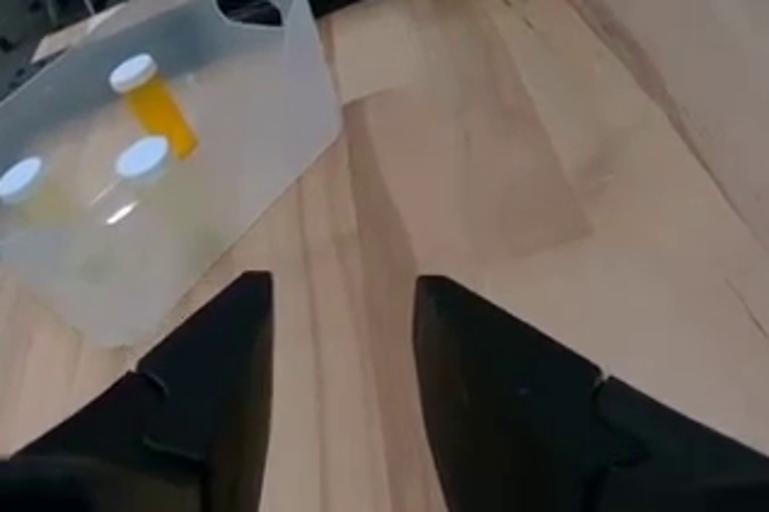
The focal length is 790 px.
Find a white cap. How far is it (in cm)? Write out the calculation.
Location: (143, 163)
Opposite edges: (122, 178), (167, 142)
Size in pixels = √((167 − 122)² + (178 − 142)²) = 58 px
Actual size ≈ 2.5 cm
Distance = focal length × actual size / size in pixels = 790 × 2.5 / 58 = 34.1 cm
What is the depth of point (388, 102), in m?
0.418
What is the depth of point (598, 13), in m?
0.401
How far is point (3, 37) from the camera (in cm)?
346.9
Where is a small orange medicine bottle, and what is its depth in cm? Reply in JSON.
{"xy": [139, 80], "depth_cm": 41.3}
